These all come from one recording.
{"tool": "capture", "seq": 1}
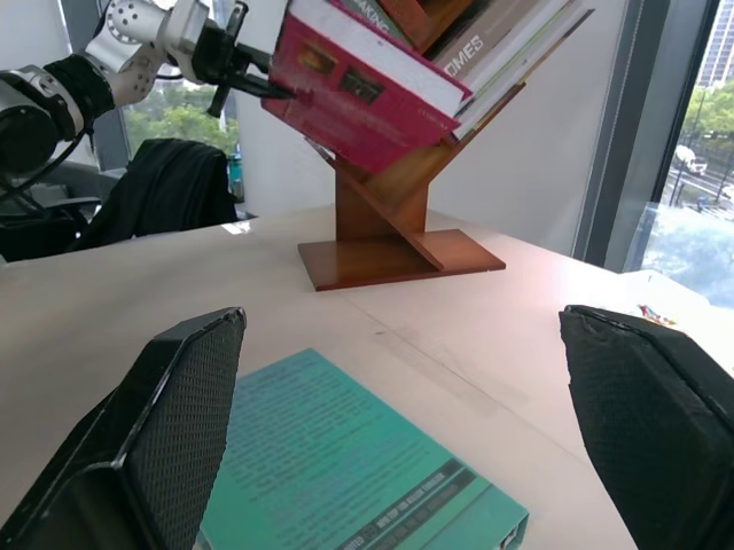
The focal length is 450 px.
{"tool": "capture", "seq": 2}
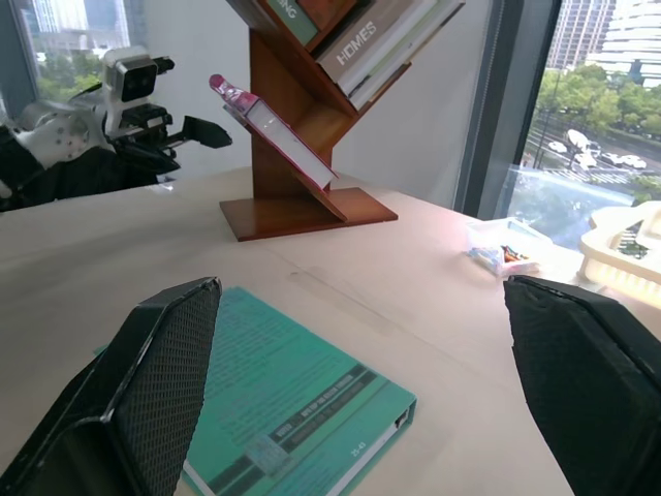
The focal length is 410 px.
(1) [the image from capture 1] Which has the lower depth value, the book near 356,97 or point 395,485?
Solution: Point 395,485.
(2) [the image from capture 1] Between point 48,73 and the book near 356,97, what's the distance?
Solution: ~291 millimeters.
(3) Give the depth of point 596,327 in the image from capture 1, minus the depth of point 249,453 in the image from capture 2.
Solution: -203 millimeters.
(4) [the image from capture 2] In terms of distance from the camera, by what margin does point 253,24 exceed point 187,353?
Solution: ~525 millimeters.
